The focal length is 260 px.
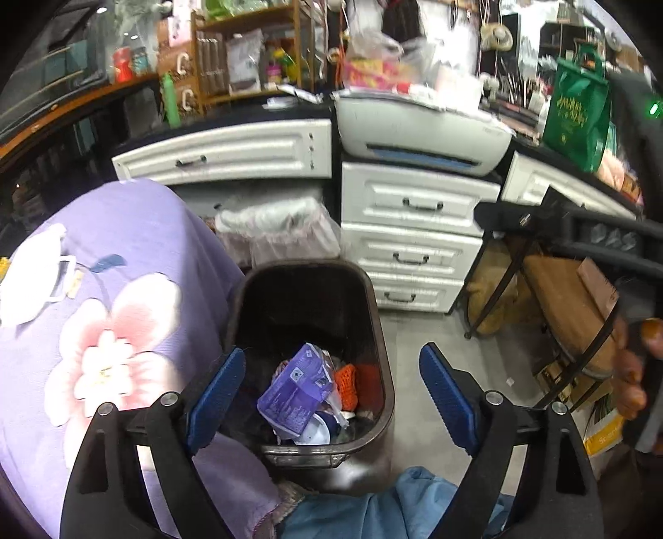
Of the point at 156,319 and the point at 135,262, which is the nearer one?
the point at 156,319

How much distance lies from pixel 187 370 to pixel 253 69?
81.6 centimetres

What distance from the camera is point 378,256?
0.747 m

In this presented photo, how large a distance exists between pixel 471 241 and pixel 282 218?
0.542 meters

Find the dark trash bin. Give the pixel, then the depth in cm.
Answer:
(304,311), 47.6 cm

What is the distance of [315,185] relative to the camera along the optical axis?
0.687m

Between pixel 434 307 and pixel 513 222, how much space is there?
0.834 metres

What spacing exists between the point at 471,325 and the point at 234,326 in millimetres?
882

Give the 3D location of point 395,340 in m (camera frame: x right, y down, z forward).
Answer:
(0.229, 0.229, 0.897)

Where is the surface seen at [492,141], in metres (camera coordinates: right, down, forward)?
(0.352, -0.301, 0.419)

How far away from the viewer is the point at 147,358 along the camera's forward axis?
0.117 metres

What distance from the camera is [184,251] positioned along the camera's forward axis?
0.625ft

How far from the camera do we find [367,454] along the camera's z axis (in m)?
0.618

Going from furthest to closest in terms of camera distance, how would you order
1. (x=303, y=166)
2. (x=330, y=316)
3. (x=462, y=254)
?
(x=462, y=254) → (x=303, y=166) → (x=330, y=316)

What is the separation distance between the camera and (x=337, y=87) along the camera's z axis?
66.4 centimetres

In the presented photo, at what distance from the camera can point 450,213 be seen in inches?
24.44

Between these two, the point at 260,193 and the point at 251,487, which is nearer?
the point at 251,487

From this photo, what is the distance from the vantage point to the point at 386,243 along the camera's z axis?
71.1 cm
